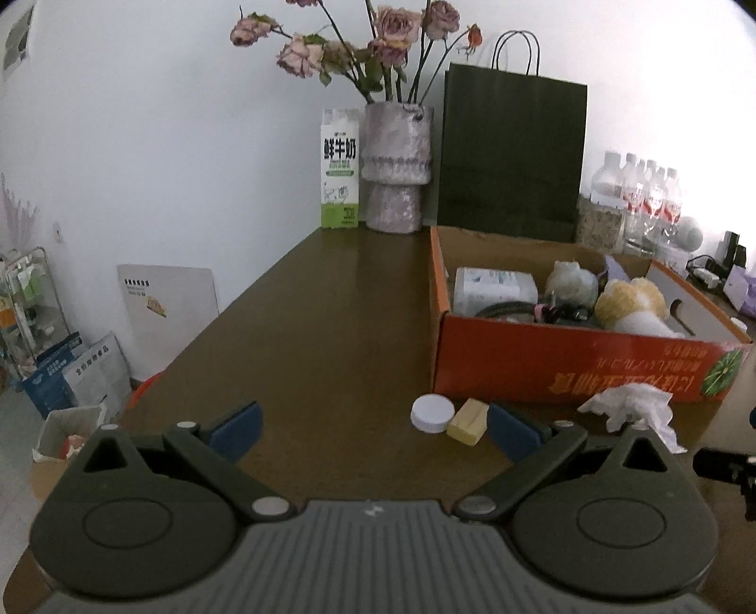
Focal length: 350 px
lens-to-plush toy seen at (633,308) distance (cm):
27.4
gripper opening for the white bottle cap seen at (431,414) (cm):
2.7
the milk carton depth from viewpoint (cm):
58.1
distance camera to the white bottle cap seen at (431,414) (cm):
22.8
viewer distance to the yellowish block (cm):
21.4
